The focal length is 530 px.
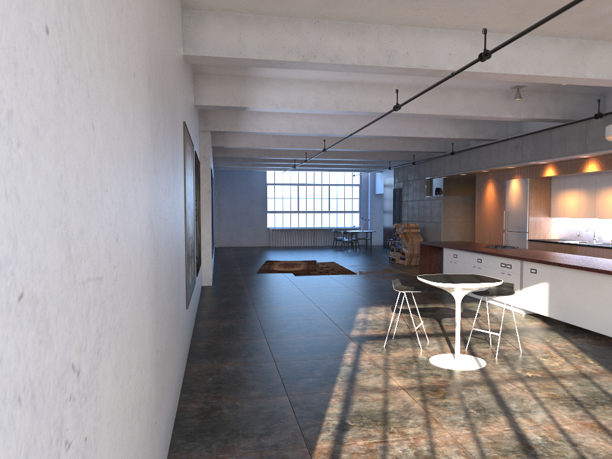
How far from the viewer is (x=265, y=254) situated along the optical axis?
2033 centimetres

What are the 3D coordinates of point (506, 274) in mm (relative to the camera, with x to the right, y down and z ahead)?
(3053, 575, 9077)

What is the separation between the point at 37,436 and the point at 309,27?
598 cm

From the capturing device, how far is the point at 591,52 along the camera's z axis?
278 inches

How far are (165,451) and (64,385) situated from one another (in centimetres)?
256

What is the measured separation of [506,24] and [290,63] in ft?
8.81

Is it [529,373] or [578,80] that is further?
[578,80]

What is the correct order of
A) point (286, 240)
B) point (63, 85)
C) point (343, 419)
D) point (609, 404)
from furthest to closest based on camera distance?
point (286, 240)
point (609, 404)
point (343, 419)
point (63, 85)

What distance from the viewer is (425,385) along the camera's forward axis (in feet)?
16.9

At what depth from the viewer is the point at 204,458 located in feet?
12.0

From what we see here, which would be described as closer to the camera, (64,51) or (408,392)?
(64,51)

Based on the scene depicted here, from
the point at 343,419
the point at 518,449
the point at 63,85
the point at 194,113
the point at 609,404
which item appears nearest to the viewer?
the point at 63,85

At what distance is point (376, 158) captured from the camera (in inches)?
726

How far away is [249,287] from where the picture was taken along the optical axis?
11771 mm

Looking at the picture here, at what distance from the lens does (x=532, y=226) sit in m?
12.1

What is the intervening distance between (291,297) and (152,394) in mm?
7503

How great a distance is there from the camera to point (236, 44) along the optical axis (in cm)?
611

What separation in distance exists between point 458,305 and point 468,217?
405 inches

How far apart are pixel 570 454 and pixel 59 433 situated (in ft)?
11.7

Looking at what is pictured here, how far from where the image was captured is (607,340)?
22.7 feet

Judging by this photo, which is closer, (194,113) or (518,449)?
(518,449)

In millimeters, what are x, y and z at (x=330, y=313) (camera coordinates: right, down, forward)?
(29, 1200, 8770)

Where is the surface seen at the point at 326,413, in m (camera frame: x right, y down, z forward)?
(-0.01, 1.45, 4.44)
